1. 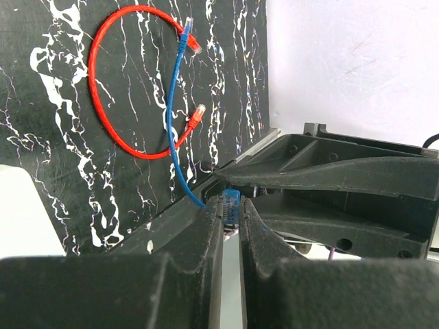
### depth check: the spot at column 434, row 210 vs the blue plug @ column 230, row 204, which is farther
spot at column 434, row 210

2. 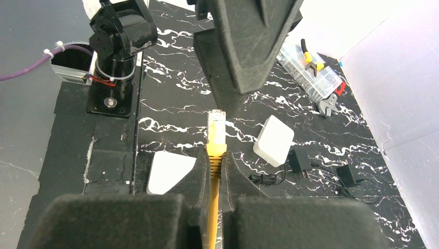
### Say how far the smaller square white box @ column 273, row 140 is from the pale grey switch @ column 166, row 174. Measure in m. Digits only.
0.242

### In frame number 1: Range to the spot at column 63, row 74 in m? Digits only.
0.275

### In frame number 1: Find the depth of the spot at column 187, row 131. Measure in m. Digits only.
0.440

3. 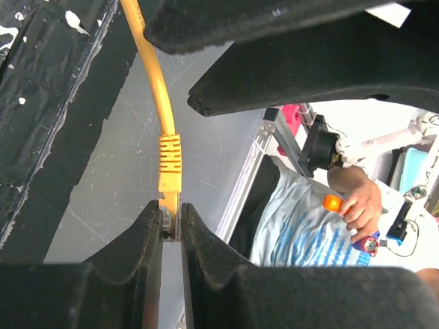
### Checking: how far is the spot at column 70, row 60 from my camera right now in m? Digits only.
0.297

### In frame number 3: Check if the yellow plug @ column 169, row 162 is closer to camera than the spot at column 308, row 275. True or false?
False.

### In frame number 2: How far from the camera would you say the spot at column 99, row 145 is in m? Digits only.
0.354

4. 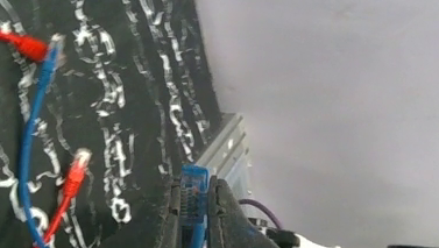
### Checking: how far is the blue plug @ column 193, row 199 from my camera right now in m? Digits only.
0.128

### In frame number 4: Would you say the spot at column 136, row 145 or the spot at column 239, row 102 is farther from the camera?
spot at column 239, row 102

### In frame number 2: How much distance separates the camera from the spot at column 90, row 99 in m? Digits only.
0.375

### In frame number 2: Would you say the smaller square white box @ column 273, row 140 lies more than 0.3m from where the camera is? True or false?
True.

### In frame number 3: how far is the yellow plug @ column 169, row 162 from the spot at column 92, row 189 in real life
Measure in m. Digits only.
0.273

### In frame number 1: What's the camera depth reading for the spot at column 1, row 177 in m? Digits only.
0.220

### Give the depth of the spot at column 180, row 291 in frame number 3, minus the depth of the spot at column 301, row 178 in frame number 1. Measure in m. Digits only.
0.451

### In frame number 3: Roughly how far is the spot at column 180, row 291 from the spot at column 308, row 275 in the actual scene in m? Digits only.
0.630

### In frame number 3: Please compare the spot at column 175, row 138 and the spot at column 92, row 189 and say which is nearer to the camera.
spot at column 175, row 138

